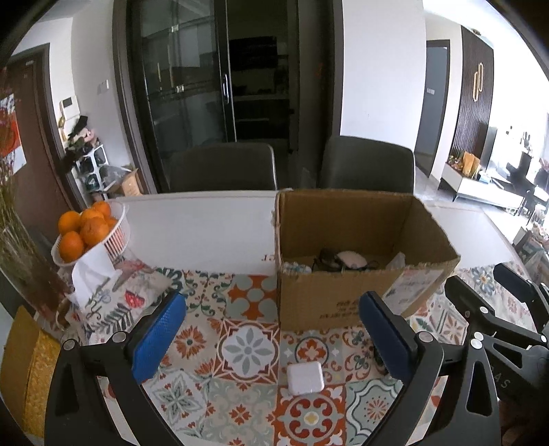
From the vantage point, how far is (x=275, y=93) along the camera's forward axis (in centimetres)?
234.1

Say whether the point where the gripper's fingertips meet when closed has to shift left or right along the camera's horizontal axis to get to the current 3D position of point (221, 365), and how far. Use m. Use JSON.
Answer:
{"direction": "left", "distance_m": 0.074}

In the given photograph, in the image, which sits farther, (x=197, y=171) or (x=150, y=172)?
(x=150, y=172)

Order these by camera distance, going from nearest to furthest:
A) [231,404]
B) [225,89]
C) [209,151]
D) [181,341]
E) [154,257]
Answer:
[231,404], [181,341], [154,257], [209,151], [225,89]

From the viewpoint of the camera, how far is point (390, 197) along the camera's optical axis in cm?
30.0

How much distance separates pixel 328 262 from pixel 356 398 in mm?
224

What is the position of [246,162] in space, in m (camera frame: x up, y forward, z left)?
(0.218, 0.624, 0.079)

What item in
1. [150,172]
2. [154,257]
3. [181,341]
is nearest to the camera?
[181,341]

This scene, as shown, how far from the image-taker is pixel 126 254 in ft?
1.40

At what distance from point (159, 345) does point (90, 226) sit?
43.8cm

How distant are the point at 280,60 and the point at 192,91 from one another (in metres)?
1.58

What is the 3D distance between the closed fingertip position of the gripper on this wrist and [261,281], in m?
0.25

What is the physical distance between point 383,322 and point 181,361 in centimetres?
30.1

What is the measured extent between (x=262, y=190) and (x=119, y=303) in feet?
1.65

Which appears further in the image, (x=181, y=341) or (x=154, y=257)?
(x=154, y=257)

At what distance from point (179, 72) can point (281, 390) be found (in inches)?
67.50

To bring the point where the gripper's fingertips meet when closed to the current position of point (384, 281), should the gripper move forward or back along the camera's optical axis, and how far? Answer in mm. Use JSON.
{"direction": "forward", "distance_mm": 74}

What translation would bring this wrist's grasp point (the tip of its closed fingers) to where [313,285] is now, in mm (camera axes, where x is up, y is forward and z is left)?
(-18, 77, -42)

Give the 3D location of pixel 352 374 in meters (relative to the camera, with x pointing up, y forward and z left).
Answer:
(-0.202, 0.236, -0.114)

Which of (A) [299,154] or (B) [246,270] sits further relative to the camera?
(A) [299,154]

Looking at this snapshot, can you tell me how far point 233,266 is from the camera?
1.317 ft

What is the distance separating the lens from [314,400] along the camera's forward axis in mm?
214

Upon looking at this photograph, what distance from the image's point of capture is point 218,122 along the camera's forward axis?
4.371 ft

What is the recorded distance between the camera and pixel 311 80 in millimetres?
1180

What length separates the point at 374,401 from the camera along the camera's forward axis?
0.650 ft

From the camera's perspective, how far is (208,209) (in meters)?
0.55

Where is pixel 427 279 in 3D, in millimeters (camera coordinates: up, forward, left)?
(-57, 207, -194)
